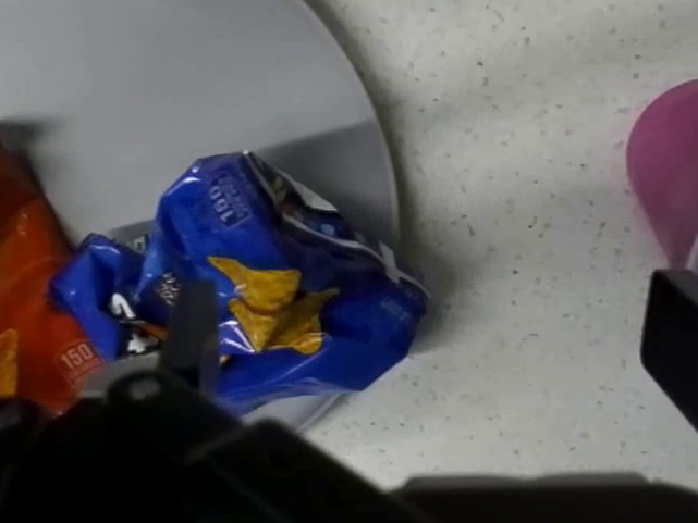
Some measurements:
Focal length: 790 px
Query: Guess how far the spot at pixel (669, 127) is from the lens. Measure in centimetres. Leave out the unit.
Result: 27.3
Query: Guess how far the blue chip bag @ (331, 323) is from the lens. Measure in centimetres. Leave out the unit.
Result: 30.5
Query: Guess how far the spot at pixel (417, 183) is from the lens. Measure in centimetres. Leave out the unit.
Result: 32.5
Query: Guess how far the grey plate @ (69, 39) is from the lens. Measure in centimetres. Leave out the unit.
Result: 30.2
